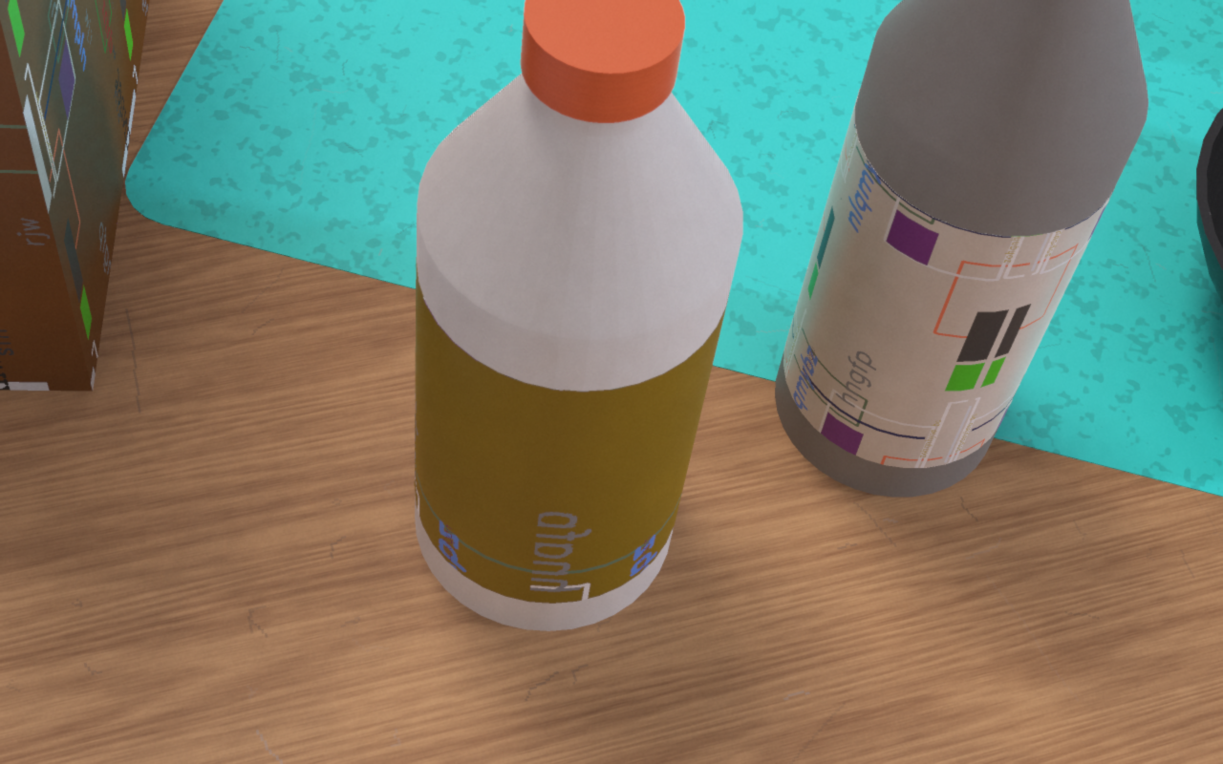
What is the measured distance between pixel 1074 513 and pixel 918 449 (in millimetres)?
55

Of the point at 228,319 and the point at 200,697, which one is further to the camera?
the point at 228,319

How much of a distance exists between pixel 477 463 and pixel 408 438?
0.088 m

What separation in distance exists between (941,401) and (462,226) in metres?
0.152

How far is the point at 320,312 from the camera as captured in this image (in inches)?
20.02

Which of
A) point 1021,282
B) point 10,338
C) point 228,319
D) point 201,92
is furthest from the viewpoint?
point 201,92

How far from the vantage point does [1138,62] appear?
1.280ft

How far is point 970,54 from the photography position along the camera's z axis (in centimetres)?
37.7

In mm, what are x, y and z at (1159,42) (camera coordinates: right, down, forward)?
(186, -115, 607)

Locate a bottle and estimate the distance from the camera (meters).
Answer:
[568,319], 0.354 meters

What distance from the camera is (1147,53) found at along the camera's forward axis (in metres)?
0.603

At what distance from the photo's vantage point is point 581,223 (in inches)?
13.61

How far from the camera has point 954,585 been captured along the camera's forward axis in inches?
18.75

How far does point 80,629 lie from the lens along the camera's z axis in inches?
17.53

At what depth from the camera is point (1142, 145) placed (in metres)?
0.577

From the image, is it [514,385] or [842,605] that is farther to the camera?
[842,605]

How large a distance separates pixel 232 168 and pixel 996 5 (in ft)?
0.834

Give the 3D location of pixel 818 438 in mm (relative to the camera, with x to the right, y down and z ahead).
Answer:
(56, 15, 484)
